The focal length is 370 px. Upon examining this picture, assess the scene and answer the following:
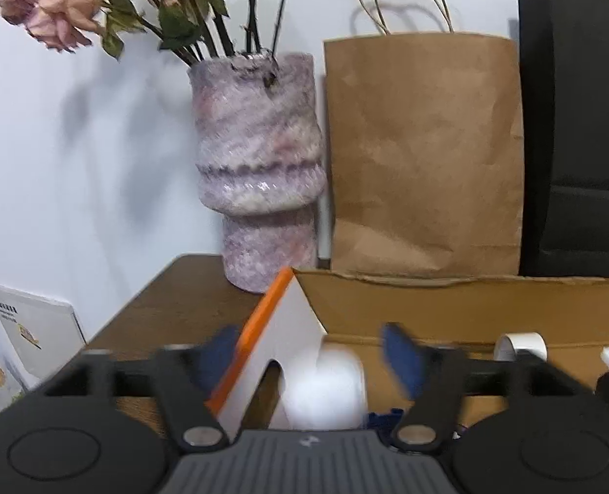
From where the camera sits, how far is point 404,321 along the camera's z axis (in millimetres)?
286

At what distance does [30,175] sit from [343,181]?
0.599 m

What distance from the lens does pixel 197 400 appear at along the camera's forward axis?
7.3 cm

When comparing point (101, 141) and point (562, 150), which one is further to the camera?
point (101, 141)

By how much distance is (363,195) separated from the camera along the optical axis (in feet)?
1.256

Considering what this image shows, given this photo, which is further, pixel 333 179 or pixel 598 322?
pixel 333 179

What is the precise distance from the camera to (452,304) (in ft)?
0.883

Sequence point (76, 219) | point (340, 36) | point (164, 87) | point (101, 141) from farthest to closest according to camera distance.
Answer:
point (76, 219) > point (101, 141) > point (164, 87) > point (340, 36)

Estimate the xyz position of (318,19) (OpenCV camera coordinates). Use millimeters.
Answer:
(15, -261, 362)

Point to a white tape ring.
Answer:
[522,344]

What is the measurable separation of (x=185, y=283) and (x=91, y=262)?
0.308 meters

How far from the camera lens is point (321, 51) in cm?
37.7

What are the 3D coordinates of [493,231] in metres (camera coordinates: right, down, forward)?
(0.193, -0.015, 0.340)

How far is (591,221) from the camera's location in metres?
0.277

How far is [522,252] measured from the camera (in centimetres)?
34.4

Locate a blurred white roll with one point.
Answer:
(326, 386)

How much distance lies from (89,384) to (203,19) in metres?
0.313

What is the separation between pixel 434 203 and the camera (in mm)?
349

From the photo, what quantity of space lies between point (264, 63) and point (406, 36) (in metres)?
0.148
